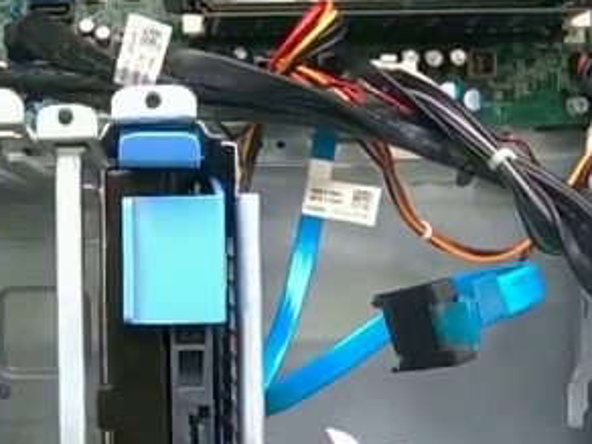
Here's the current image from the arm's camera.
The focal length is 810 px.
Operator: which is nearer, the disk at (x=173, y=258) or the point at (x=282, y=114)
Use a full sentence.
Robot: Comparing the disk at (x=173, y=258) and the point at (x=282, y=114), the smaller distance from the camera belongs to the disk at (x=173, y=258).
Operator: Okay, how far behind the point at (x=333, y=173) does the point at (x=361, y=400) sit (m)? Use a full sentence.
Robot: The point at (x=361, y=400) is farther from the camera than the point at (x=333, y=173) by 0.062 m.
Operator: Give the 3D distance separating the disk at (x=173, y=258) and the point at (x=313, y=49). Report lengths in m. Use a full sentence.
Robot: A string stretched from the disk at (x=173, y=258) to the point at (x=313, y=49) would measure 0.107 m.
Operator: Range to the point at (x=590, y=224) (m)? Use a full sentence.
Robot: The range from the camera to the point at (x=590, y=224) is 0.247 m.
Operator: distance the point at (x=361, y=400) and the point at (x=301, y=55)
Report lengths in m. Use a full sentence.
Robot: The straight-line distance between the point at (x=361, y=400) and the point at (x=301, y=55) is 0.150 m.
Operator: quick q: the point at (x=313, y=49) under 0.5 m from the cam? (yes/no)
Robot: Yes.
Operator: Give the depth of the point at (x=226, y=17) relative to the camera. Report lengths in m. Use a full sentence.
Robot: Along the camera's viewing axis, the point at (x=226, y=17) is 0.277 m out.
